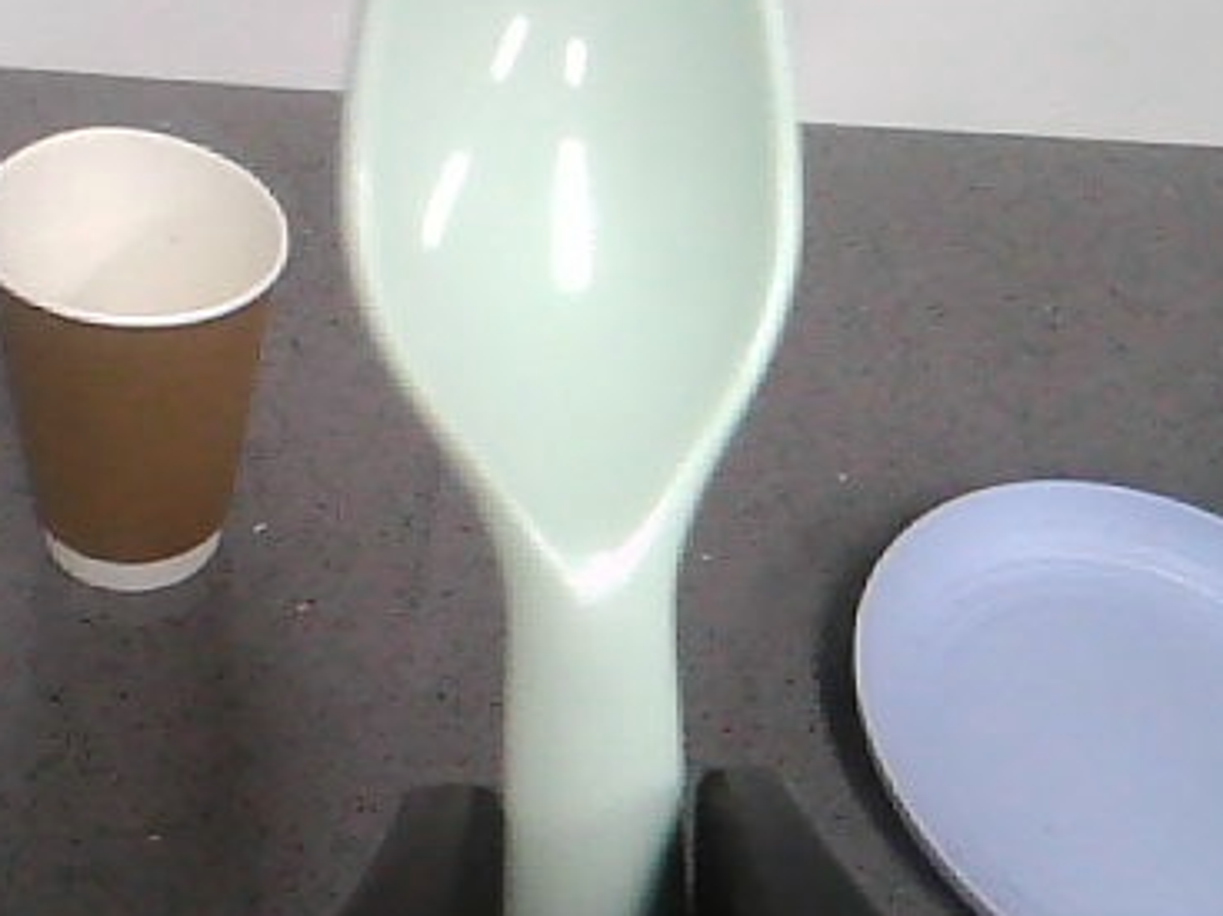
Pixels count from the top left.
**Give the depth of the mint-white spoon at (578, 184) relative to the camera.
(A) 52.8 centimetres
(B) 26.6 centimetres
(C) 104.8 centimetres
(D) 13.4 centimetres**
(D)

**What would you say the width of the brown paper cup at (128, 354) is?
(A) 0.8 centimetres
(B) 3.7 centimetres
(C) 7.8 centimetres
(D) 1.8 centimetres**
(C)

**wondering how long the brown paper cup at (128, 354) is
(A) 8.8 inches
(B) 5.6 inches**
(B)

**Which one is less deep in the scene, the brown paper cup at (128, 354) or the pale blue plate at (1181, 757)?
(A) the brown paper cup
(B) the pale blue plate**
(A)

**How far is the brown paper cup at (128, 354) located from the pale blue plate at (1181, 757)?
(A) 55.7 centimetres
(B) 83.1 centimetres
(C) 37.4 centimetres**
(C)

